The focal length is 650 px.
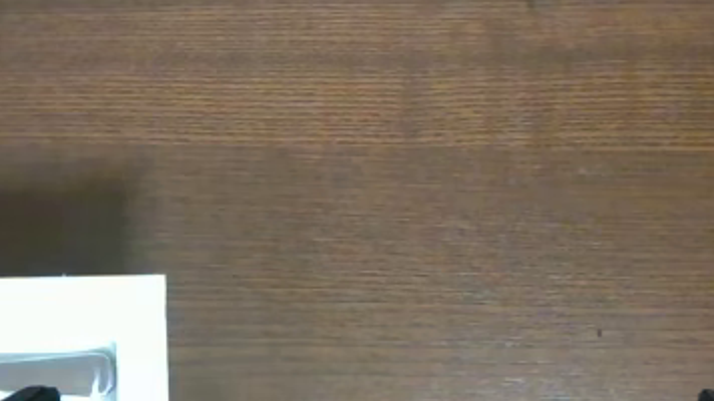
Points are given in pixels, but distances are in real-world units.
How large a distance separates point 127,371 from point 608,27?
10.24 inches

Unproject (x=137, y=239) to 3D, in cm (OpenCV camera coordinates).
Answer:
(-9.9, 1.7, 29.6)

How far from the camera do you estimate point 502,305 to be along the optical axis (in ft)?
0.97

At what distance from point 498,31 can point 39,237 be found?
0.23 m

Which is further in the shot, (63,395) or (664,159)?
(664,159)

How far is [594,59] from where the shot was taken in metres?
0.31

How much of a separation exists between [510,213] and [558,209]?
0.02m

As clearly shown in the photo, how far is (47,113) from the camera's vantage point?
29.9 cm

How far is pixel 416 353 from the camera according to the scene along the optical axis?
294 mm

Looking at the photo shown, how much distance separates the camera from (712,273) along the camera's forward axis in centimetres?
30.0

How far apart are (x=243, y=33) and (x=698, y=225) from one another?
23.2 centimetres

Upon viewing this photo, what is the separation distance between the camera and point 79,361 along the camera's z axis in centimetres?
28.2

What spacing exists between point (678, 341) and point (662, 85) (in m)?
0.12

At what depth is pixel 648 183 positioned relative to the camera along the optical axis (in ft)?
0.99

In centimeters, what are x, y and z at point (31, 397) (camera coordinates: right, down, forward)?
(-4.4, 2.7, 8.9)

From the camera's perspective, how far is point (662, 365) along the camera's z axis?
0.30m

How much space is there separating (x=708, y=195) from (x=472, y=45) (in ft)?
0.43

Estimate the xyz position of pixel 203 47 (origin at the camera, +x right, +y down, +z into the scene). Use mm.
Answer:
(-71, -72, 303)

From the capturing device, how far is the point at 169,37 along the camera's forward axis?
0.993 ft
